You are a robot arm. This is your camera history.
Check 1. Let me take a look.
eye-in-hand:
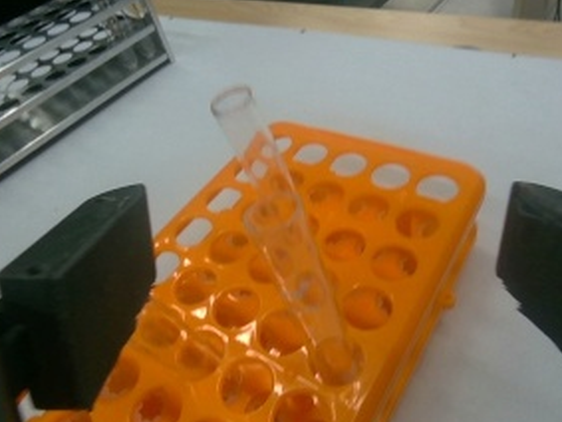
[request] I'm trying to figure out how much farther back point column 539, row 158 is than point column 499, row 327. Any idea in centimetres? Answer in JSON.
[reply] {"value_cm": 6.1}
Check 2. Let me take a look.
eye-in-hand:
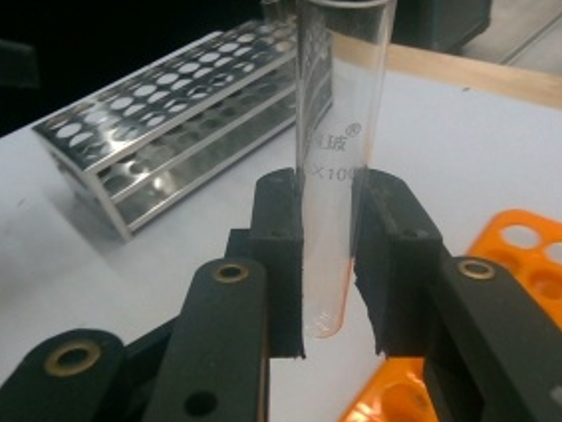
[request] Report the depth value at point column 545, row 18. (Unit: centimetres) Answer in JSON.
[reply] {"value_cm": 206.5}
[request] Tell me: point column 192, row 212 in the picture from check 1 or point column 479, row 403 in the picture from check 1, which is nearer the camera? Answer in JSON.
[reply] {"value": "point column 479, row 403 in the picture from check 1"}
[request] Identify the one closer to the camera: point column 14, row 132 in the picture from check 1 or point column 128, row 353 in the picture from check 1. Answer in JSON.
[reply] {"value": "point column 128, row 353 in the picture from check 1"}
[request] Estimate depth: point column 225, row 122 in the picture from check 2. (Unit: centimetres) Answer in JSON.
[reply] {"value_cm": 36.5}
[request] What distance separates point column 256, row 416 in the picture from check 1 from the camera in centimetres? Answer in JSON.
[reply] {"value_cm": 13.8}
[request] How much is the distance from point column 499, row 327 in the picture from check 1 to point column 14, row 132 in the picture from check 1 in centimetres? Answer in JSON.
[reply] {"value_cm": 37.2}
